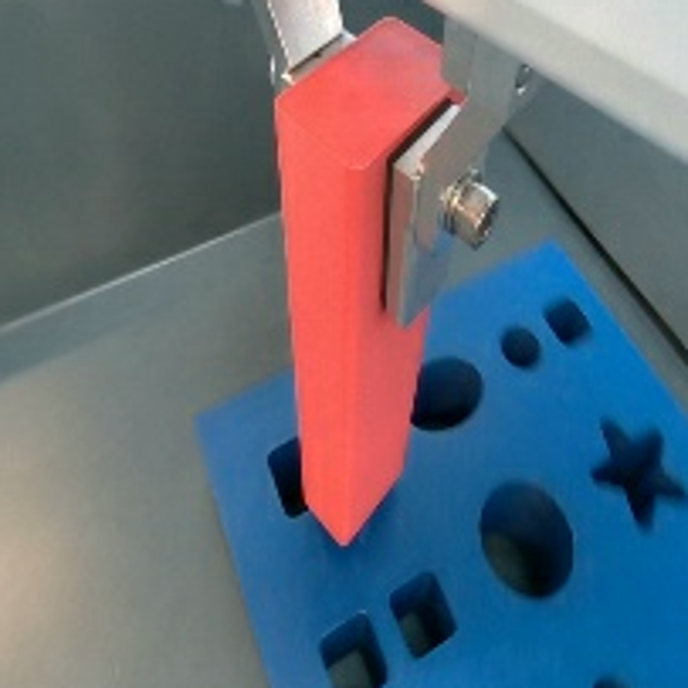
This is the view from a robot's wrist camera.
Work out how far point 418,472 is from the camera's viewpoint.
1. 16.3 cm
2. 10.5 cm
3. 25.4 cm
3
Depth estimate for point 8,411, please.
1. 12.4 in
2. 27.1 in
1
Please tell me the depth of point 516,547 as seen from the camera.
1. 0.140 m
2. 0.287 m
2
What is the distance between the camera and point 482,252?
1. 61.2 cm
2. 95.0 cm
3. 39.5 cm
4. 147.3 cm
3
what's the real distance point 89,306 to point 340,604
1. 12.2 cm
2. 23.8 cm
2
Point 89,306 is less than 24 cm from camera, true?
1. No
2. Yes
1
